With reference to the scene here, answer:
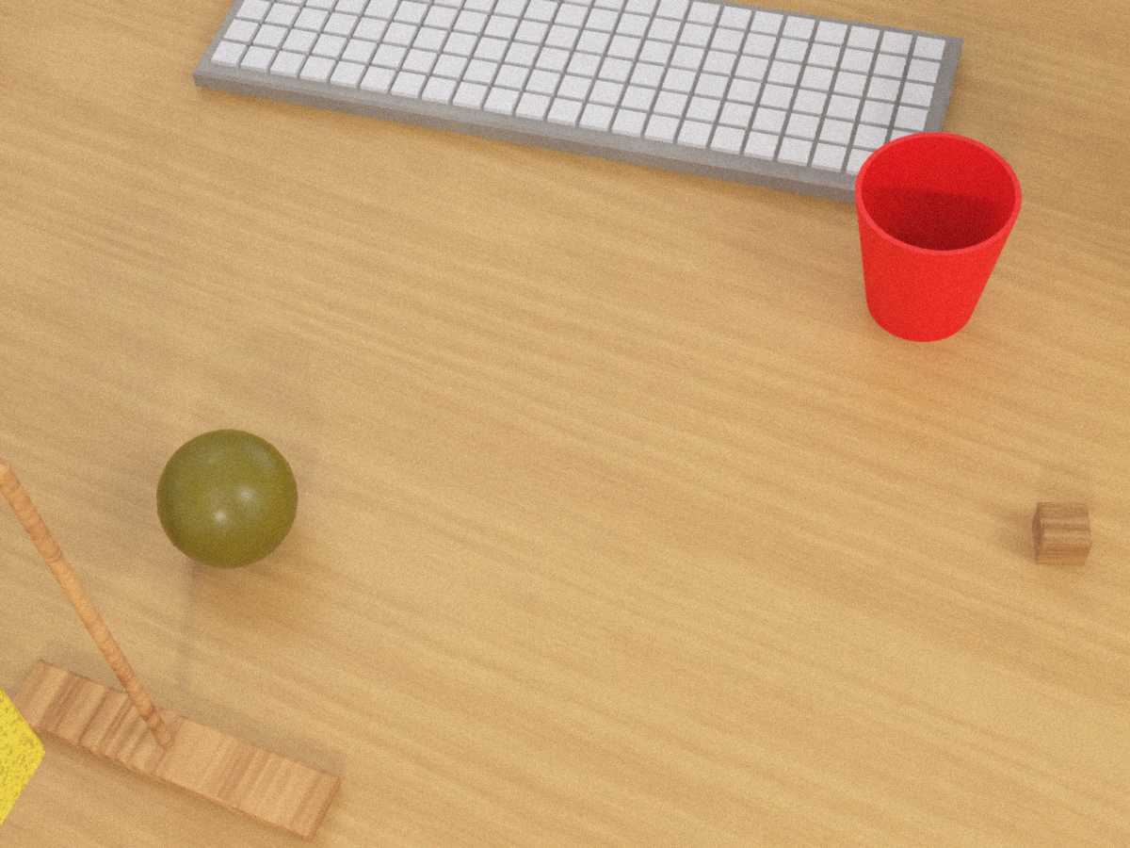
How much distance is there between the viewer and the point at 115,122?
1.03 meters

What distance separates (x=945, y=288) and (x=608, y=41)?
0.923 ft

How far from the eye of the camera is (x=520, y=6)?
103.7cm

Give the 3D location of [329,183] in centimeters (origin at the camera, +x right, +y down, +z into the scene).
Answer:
(-13.4, -13.7, 98.9)

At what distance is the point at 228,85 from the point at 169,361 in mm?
197

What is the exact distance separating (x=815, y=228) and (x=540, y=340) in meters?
0.17

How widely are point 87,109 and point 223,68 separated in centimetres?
8.6

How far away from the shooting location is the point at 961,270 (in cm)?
83.8

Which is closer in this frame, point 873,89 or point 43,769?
point 43,769

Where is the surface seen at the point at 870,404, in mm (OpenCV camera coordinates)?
(155, -10, 879)

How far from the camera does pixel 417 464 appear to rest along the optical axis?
876 millimetres

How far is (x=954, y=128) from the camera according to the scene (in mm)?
982

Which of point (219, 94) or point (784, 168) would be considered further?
point (219, 94)

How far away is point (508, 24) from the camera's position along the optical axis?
40.50 inches

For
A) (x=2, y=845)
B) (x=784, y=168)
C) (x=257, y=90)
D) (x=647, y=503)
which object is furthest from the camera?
(x=257, y=90)

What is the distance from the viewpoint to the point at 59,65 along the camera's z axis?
3.473 feet

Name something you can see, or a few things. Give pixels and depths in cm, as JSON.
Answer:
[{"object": "keyboard", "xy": [605, 78], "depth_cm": 99.9}, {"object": "block", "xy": [1061, 533], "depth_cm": 80.5}]

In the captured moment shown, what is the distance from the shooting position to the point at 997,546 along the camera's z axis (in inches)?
32.61
